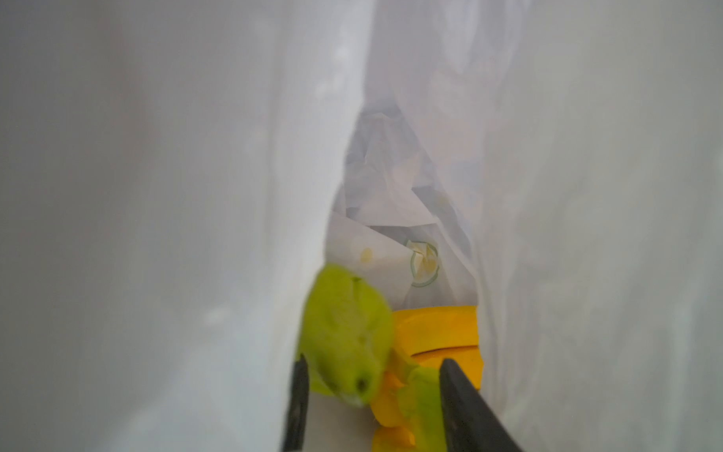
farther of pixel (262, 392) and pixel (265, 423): Pixel (262, 392)
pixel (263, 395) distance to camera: 153 millimetres
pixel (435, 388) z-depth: 129 millimetres
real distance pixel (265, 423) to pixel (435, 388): 90 millimetres
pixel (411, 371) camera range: 147 millimetres
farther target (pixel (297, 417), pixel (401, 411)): Pixel (401, 411)
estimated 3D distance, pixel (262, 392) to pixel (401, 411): 79 millimetres
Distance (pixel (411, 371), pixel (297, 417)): 83 millimetres
